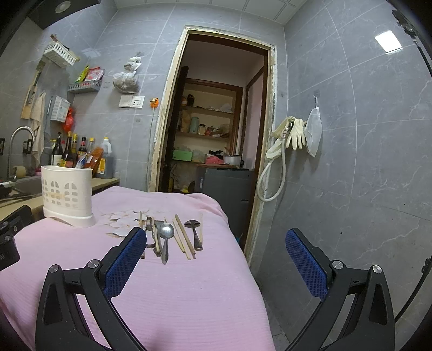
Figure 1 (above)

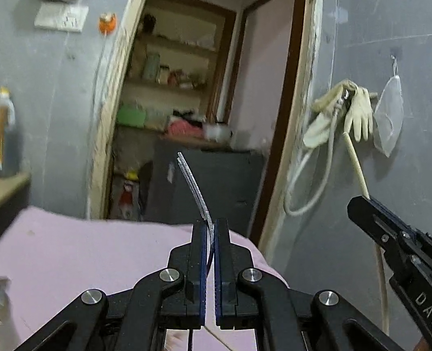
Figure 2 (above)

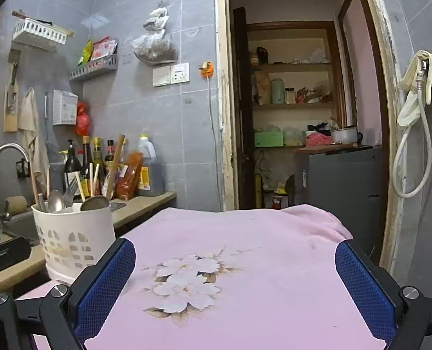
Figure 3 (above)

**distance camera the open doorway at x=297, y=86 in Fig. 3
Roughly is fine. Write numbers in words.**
Eighty-two inches.

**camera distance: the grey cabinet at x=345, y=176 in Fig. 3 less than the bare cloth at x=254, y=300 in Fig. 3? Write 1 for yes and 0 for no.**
0

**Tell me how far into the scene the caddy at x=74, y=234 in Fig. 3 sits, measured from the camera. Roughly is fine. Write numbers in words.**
Eleven inches.

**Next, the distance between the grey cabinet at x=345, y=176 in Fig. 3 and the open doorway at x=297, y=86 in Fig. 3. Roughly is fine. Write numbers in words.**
Forty-nine inches.

